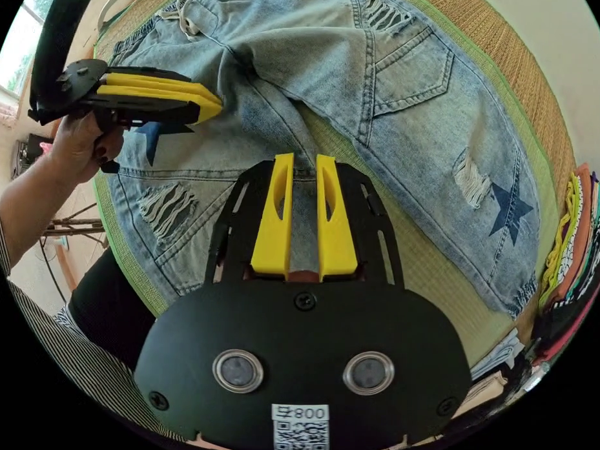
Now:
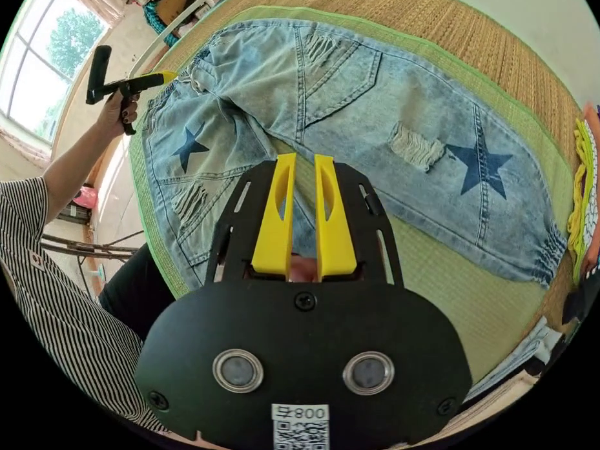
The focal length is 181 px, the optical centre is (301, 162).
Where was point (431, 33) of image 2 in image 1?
[492, 52]
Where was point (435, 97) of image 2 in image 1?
[494, 129]
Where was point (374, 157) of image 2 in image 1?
[441, 186]
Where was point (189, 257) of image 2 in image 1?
[177, 286]
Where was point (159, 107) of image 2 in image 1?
[128, 52]
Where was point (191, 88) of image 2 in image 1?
[178, 29]
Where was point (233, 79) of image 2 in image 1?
[249, 23]
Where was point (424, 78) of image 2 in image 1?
[489, 105]
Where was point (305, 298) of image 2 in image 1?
on the gripper
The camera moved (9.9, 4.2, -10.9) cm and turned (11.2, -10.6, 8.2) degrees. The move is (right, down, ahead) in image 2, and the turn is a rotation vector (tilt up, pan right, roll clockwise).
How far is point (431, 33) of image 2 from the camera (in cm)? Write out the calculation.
In image 1: (492, 52)
Lens distortion: too large to triangulate
Estimated depth ≈ 27.6 cm
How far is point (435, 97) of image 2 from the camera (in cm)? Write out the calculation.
In image 1: (494, 129)
Lens distortion: too large to triangulate
Estimated depth ≈ 23.8 cm
